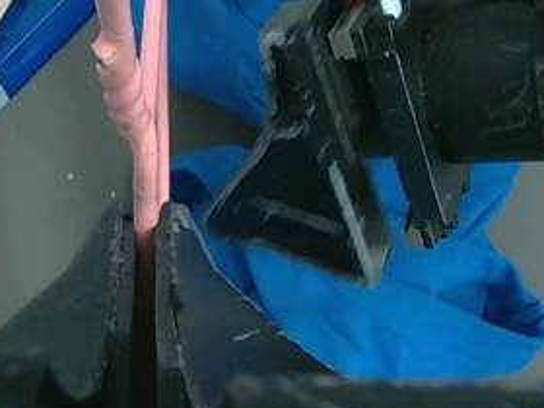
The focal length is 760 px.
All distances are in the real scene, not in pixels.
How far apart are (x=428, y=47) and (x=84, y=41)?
0.180 meters

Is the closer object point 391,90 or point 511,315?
point 391,90

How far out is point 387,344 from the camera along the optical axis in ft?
1.144

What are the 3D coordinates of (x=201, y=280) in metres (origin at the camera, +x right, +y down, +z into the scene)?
(-0.010, 0.010, 0.105)

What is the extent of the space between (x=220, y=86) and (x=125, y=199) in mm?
71

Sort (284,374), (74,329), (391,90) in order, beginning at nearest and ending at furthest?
(284,374) < (74,329) < (391,90)

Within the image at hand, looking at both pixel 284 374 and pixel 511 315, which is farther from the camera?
pixel 511 315

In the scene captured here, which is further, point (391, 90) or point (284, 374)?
point (391, 90)

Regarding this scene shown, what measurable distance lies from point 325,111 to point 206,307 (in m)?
0.142

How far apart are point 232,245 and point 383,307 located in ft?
0.243

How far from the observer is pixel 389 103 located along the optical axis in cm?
23.1

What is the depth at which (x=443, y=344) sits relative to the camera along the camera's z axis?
1.172 ft

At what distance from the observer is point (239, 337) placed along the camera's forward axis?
3.40 inches

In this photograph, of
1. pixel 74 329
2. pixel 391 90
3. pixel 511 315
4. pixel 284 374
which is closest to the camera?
pixel 284 374

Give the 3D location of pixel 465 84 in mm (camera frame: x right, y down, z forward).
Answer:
(56, -36, 233)

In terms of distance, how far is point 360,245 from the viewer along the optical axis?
0.863ft

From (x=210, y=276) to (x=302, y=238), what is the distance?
0.592ft

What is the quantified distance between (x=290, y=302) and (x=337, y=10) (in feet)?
0.481

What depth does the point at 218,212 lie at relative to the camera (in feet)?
0.979

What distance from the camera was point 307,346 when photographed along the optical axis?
1.098ft

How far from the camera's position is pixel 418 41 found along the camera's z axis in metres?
0.235

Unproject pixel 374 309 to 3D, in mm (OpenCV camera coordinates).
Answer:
(43, 45, 350)

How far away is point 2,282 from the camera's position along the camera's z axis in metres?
0.313
